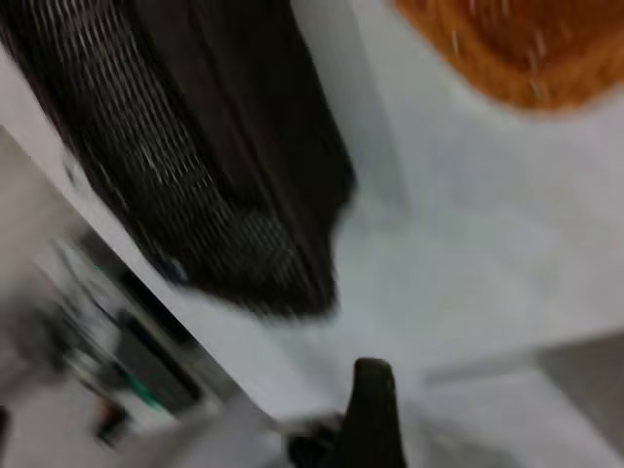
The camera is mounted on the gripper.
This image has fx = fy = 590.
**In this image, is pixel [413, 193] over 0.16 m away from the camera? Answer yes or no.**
yes

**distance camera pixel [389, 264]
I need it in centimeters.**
The depth is 45.3 cm.

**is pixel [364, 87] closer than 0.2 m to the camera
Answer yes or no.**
no

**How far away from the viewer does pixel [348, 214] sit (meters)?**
The depth is 0.449 m.

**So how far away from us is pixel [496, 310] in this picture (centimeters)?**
Approximately 40.3 cm.

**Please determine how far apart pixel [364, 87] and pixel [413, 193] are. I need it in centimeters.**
roughly 7.7 cm

